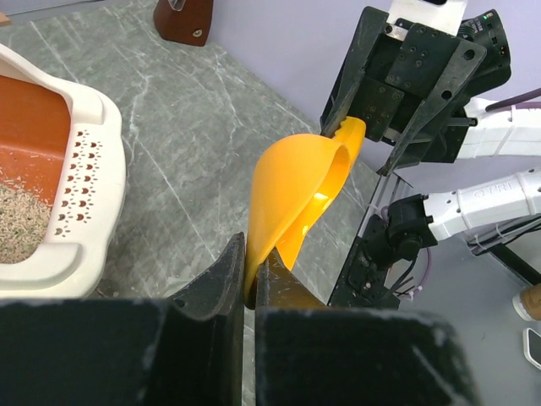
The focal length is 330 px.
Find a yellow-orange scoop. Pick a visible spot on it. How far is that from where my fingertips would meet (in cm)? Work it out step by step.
Where the fingertips would meet: at (256, 244), depth ~ 14.9 cm
Yellow-orange scoop: at (301, 172), depth ~ 14.3 cm
Ahead = object depth - fingertip depth = 14.3 - 14.9 = -0.6 cm
Right of the fingertips ~ 2.0 cm
Down from the fingertips ~ -3.2 cm
Distance = sqrt(ahead**2 + right**2 + down**2) = sqrt((-0.6)**2 + 2.0**2 + (-3.2)**2) = 3.8 cm
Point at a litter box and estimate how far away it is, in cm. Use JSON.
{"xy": [55, 144], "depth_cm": 44.4}
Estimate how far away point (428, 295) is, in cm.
65.5
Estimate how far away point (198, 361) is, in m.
0.050
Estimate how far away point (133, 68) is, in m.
0.627
